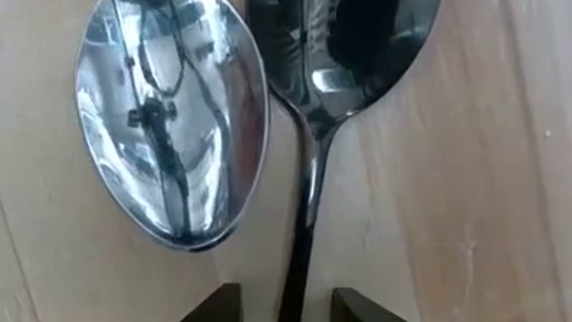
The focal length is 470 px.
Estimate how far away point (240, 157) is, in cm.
9.0
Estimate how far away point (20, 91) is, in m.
0.103
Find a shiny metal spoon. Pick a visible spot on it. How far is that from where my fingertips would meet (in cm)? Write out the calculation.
Where the fingertips would meet: at (290, 307), depth ~ 10.9 cm
Shiny metal spoon: at (168, 68), depth ~ 8.6 cm
Forward = object depth - fingertip depth = 8.6 - 10.9 = -2.3 cm
Right of the fingertips ~ -2.5 cm
Down from the fingertips ~ -4.8 cm
Distance = sqrt(forward**2 + right**2 + down**2) = sqrt((-2.3)**2 + (-2.5)**2 + (-4.8)**2) = 5.9 cm
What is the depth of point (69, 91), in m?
0.104
